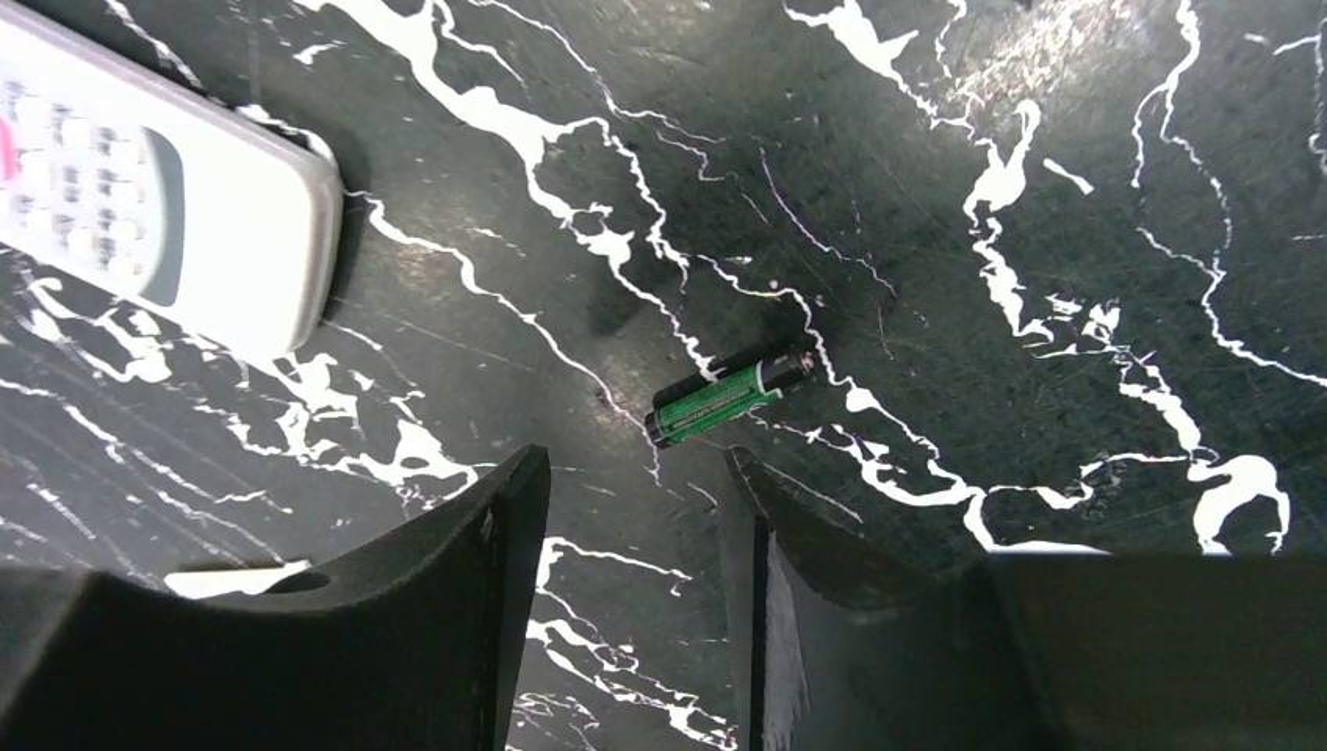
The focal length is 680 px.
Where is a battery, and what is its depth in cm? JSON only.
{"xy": [758, 384], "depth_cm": 16.1}
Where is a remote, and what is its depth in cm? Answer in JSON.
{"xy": [172, 204], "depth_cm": 14.5}
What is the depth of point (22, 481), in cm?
23.3
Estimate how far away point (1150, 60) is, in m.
0.12
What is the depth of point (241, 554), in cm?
23.5
